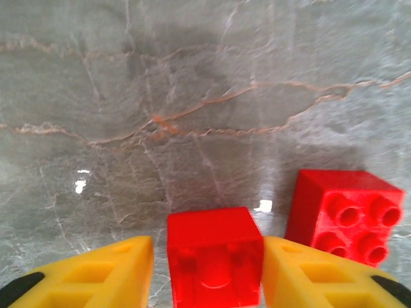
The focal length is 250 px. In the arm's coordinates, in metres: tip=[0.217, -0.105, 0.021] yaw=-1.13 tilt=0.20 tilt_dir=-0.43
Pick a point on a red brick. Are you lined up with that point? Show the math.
Red brick: pixel (215, 256)
Where the gripper would land: (205, 248)
Offset right in the picture ≈ 0.002 m
Offset up in the picture ≈ 0.004 m
Picture right, in the arm's axes = (cos(yaw), sin(yaw)) = (cos(-1.13), sin(-1.13)) = (0.427, -0.904)
Picture up, in the arm's axes = (-sin(yaw), cos(yaw)) = (0.904, 0.427)
Move = offset right * picture right + offset up * picture up = 0.002 * (0.427, -0.904) + 0.004 * (0.904, 0.427) = (0.004, 0.000) m
Goal = tip + move = (0.217, -0.105) + (0.004, 0.000) = (0.221, -0.105) m
Distance to move = sqrt(0.004^2 + 0.000^2) = 0.004 m
Lined up (within 0.02 m)? 0.004 < 0.02, so yes
